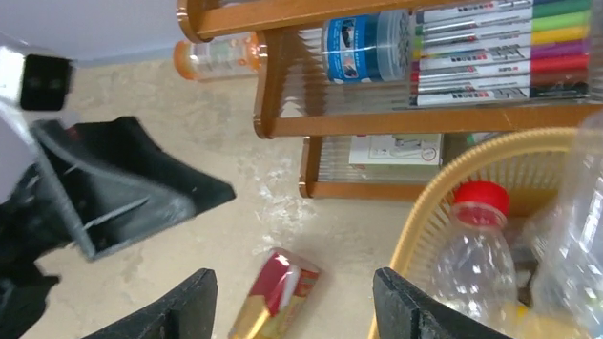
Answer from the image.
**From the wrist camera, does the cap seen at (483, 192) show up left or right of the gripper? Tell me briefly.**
right

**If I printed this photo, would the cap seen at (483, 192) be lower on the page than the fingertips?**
No.

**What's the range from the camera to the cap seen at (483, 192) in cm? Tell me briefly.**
24.5 centimeters or so.

